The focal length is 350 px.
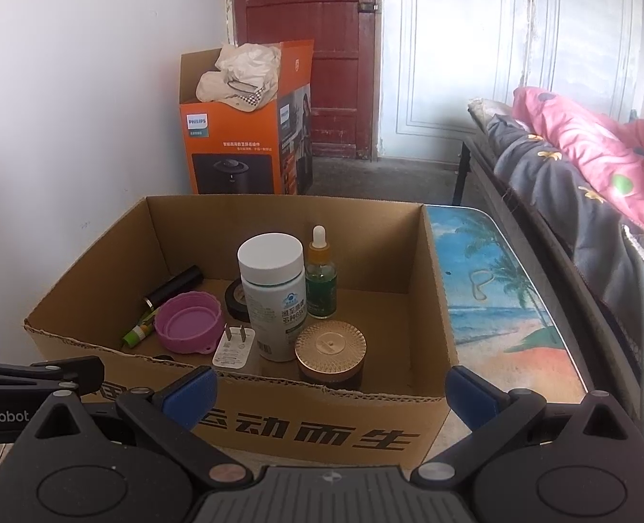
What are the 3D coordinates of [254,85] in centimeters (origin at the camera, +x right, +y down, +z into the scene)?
(-24.2, -62.8, 115.5)

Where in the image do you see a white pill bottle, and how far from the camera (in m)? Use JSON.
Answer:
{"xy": [272, 293], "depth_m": 0.265}

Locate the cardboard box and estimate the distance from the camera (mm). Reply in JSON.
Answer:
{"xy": [288, 417], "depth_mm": 192}

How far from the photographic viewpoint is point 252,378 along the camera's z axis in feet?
0.566

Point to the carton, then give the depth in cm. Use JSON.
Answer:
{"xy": [240, 149], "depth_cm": 127.9}

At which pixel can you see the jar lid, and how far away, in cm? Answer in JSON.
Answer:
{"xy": [331, 346], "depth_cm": 27.2}

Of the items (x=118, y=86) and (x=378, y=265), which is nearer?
(x=378, y=265)

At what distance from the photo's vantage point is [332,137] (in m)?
1.975

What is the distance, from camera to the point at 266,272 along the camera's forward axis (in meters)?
0.255

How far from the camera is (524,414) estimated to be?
7.0 centimetres

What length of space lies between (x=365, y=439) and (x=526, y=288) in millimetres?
310

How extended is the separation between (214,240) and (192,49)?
143.5 cm

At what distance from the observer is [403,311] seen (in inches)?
14.41

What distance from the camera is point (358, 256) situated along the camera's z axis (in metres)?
0.369

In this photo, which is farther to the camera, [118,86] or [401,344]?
[118,86]

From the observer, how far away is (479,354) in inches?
12.39

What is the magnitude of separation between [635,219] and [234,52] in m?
1.474

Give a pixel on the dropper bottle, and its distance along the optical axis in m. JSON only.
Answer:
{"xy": [321, 283], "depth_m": 0.332}

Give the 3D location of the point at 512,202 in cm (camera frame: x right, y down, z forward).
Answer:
(46.8, -15.2, 79.3)

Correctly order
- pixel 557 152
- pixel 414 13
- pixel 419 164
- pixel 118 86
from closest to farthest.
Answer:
pixel 557 152 < pixel 118 86 < pixel 414 13 < pixel 419 164

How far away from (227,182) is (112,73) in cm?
63.9

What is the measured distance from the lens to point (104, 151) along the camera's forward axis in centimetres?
95.6
